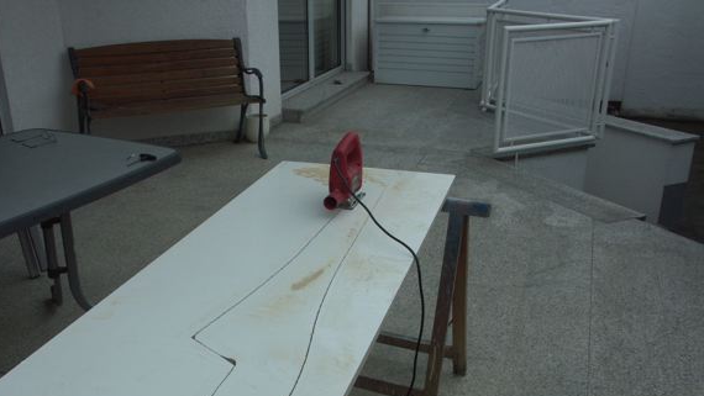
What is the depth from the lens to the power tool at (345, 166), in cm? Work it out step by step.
Opposite edges: (352, 132), (340, 208)
Physical size across the line of sight ≈ 23.0 cm
Size in the image = √((352 − 340)² + (208 − 132)²) = 77 px
Focal length ≈ 730 px
Distance from the camera = focal length × physical size / size in the image = 730 × 23.0 / 77 = 218.1 cm
